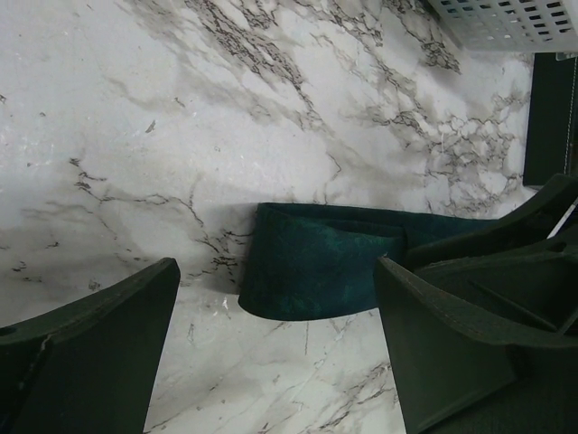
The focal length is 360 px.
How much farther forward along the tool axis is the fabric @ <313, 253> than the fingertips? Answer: 0.8in.
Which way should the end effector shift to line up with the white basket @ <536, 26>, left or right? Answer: Right, I think.
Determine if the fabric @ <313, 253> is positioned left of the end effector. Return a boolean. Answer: false
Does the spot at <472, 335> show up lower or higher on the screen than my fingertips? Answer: In the camera image, the spot at <472, 335> appears lower than the fingertips.
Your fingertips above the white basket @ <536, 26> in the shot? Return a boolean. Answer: False.
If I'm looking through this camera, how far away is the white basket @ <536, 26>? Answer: About 10.2in.
